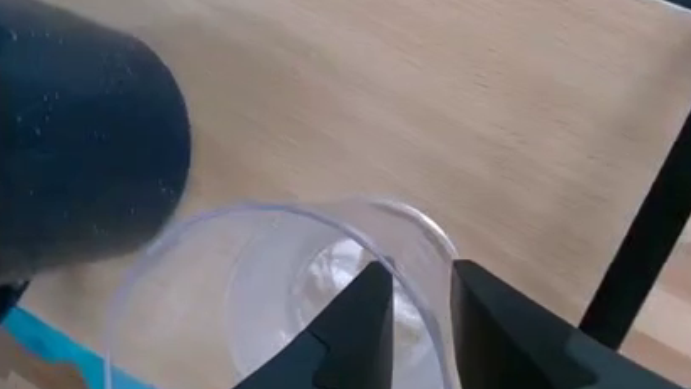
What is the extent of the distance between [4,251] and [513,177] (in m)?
0.141

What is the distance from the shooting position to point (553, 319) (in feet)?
0.253

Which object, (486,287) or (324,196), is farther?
(324,196)

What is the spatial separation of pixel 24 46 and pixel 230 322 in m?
0.111

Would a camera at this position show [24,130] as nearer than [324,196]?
Yes

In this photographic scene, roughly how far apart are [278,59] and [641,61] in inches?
4.59

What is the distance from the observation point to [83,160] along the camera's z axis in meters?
0.149

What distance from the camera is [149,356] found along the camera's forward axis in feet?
0.691

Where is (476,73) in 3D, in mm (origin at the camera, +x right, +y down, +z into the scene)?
(42, -39, 172)

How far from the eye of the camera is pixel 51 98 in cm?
13.7

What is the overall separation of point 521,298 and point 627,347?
0.885 ft

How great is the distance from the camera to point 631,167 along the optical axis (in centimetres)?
15.9

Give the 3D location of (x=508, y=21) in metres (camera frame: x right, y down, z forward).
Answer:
(0.051, -0.055, 0.168)

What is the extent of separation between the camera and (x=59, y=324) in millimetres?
222

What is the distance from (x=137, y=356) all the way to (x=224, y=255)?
0.178 ft

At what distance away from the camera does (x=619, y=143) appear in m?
0.160

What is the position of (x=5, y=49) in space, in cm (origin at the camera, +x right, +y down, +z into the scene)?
(-7.6, -3.3, 12.6)

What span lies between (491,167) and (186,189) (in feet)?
0.360

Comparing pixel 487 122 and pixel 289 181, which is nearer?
pixel 487 122

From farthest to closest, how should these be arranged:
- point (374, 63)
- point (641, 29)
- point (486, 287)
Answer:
1. point (374, 63)
2. point (641, 29)
3. point (486, 287)

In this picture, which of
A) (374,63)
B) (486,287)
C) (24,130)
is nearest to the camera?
(486,287)

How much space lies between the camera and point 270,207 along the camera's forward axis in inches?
7.56

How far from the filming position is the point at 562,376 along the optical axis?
0.200ft
